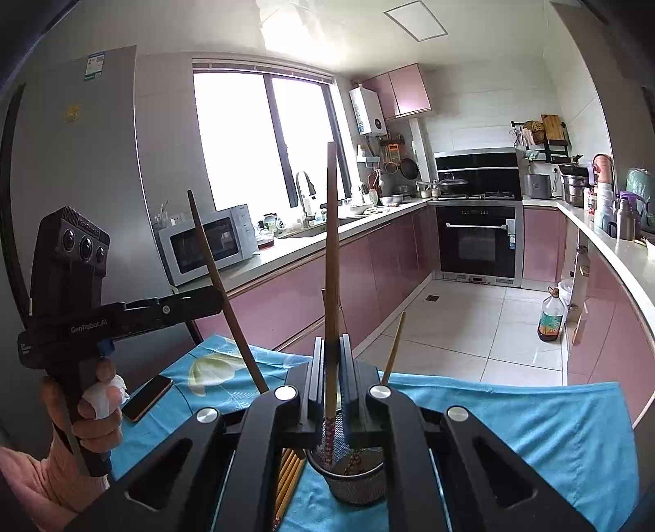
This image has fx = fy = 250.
(1) Estimate depth: the point at (x=208, y=187). Round it.
Solution: It's 1.3 m away.
(2) Can you tell how far the point at (x=240, y=320) is from the camera? Round it.
Solution: It's 0.9 m away.
(3) Between the point at (x=158, y=461) and the point at (x=172, y=255), what's closest to the camera?
Solution: The point at (x=158, y=461), by the look of it.
(4) Which is further off, the point at (x=337, y=84) or the point at (x=218, y=201)?
Solution: Looks like the point at (x=337, y=84).
